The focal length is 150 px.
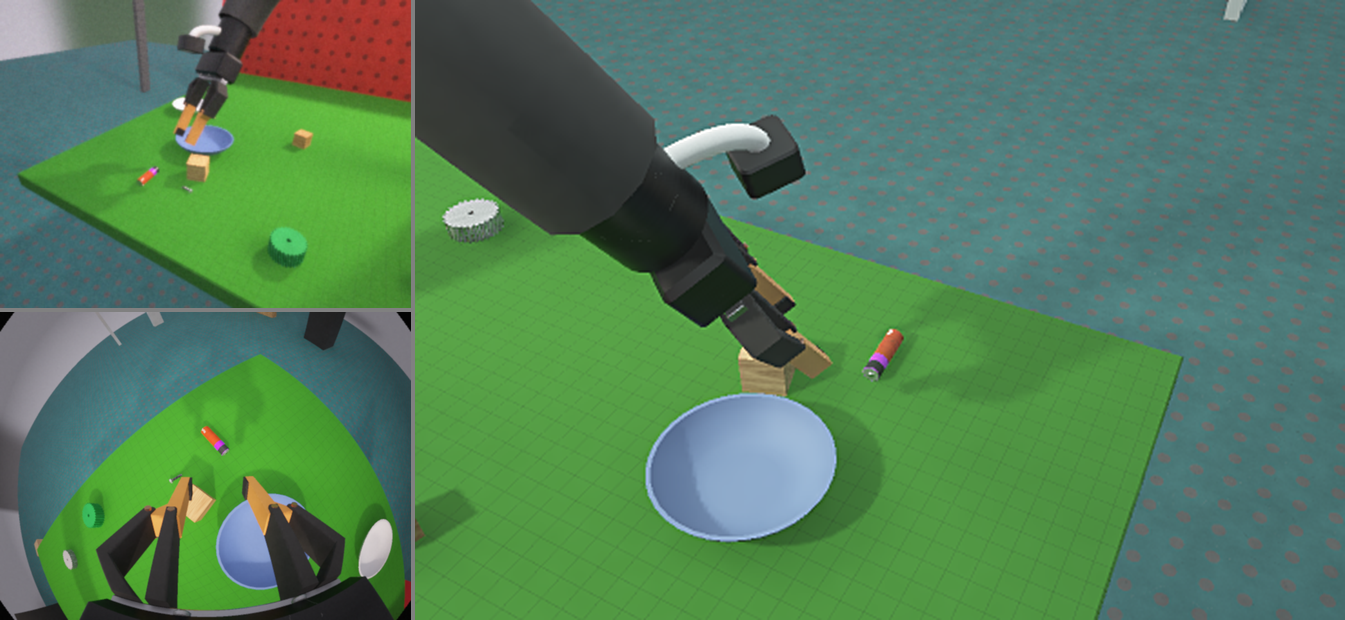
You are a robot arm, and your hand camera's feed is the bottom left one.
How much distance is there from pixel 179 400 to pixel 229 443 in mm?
128

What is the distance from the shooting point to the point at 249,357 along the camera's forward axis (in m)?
1.09

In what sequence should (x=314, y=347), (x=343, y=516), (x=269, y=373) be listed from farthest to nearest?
(x=314, y=347) → (x=269, y=373) → (x=343, y=516)

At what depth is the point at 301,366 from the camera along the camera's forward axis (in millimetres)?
976

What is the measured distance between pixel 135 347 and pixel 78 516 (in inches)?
92.84

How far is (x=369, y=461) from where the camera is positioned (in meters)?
0.67

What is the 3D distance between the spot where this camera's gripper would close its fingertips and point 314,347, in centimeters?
198.9

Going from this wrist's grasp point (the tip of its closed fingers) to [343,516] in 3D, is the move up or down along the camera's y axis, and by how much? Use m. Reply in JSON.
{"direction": "down", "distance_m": 0.059}

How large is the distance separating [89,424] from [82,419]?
0.24 metres

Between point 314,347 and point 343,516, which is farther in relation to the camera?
point 314,347

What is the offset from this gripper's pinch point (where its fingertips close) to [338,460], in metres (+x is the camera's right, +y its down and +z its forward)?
(0.203, -0.028, 0.034)

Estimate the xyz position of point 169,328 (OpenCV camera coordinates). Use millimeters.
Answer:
(-515, -1980, 1532)

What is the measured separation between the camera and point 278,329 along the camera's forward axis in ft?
3.83

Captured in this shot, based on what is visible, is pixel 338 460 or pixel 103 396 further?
pixel 103 396

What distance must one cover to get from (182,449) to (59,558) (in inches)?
19.50

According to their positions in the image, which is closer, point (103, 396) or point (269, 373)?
point (269, 373)

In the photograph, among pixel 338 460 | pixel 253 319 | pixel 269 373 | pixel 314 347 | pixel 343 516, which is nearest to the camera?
pixel 343 516

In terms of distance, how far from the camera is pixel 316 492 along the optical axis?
180 millimetres

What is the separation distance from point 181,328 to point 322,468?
2327 mm

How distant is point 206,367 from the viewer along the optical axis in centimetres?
113.3

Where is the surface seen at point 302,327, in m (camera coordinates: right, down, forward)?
(1.310, -1.864, 1.136)

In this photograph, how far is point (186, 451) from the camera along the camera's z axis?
9.23 inches

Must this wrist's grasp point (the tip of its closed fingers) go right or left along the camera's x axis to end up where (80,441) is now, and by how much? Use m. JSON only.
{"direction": "left", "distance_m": 1.373}

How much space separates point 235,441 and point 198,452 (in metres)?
0.06

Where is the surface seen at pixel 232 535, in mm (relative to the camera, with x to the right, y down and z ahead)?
(35, 91, 181)

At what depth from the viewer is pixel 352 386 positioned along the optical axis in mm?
831

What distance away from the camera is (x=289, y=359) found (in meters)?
1.01
